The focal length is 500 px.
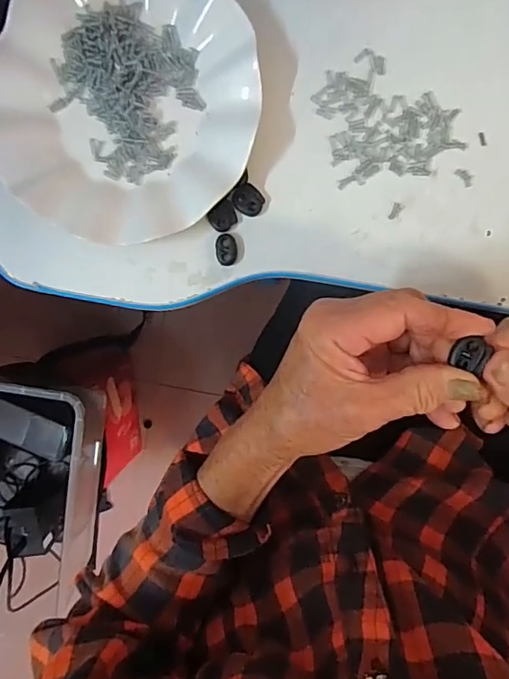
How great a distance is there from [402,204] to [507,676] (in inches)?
10.89

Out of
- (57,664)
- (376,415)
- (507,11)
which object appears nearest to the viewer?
(376,415)

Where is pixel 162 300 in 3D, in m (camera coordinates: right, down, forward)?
(-0.067, -0.028, 0.364)

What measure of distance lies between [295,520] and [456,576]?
0.400 ft

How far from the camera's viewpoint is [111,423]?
914mm

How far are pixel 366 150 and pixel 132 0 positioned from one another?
189 millimetres

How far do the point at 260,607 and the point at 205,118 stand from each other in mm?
341

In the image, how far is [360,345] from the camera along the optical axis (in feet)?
0.81

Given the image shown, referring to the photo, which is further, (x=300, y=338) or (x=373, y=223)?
(x=373, y=223)

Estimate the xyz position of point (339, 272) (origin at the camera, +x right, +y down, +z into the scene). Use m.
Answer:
(0.059, -0.047, 0.351)

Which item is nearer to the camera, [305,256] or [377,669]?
[377,669]

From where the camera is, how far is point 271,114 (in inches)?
13.55

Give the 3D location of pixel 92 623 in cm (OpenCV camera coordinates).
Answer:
(-10.2, 17.9, 31.5)

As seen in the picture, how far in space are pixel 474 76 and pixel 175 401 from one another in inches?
34.38

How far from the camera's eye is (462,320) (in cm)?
24.6

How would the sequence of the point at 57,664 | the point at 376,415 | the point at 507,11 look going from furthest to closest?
the point at 507,11 > the point at 57,664 > the point at 376,415

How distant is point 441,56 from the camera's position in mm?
330

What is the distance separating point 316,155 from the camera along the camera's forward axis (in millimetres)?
344

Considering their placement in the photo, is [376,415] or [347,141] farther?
[347,141]

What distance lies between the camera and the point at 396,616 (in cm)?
29.5

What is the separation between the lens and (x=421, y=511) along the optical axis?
0.40 m

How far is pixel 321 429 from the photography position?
0.26m

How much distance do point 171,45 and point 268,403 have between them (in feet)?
0.83
